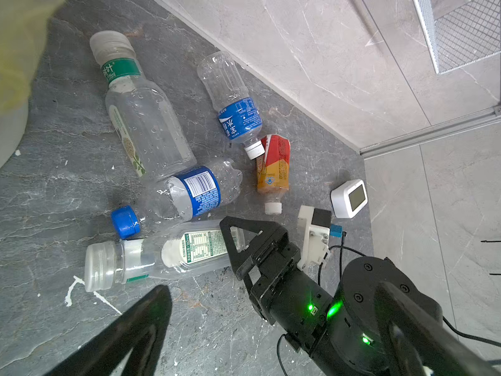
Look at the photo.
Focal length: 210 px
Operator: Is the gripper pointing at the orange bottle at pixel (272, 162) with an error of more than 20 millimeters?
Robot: Yes
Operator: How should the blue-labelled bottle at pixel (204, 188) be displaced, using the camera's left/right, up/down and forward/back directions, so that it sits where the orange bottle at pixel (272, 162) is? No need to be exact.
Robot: Right: 85 millimeters, up: 38 millimeters, forward: 109 millimeters
